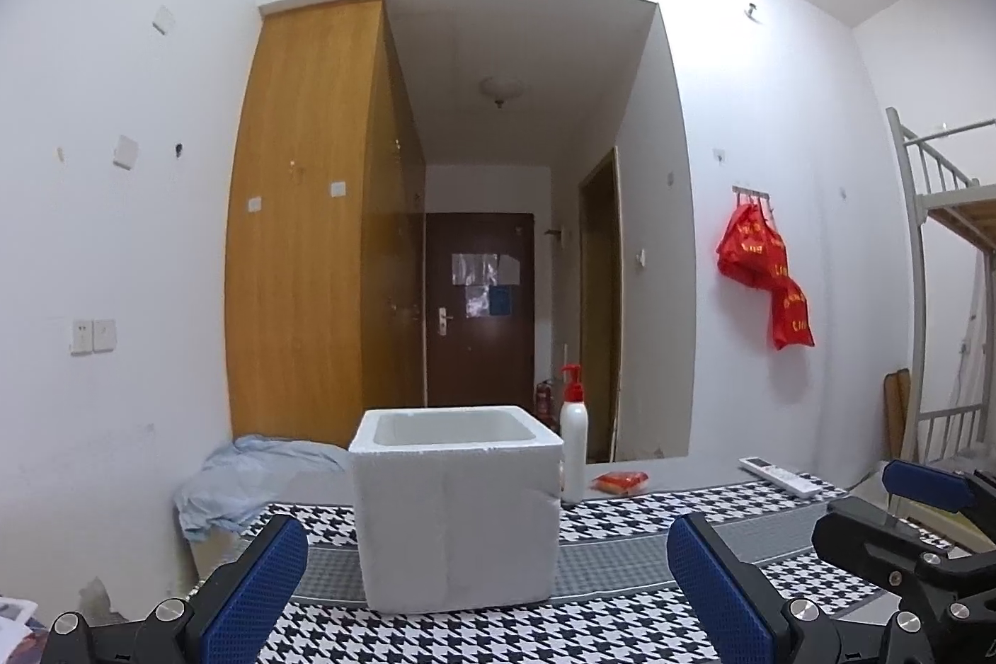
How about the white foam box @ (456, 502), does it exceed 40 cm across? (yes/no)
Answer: no
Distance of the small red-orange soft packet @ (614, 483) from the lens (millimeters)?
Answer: 641 mm
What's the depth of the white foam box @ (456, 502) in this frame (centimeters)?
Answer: 34.6 cm
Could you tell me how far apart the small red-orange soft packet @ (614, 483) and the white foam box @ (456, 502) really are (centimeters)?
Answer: 37.2 cm
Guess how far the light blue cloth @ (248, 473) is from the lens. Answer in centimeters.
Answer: 131.0 cm
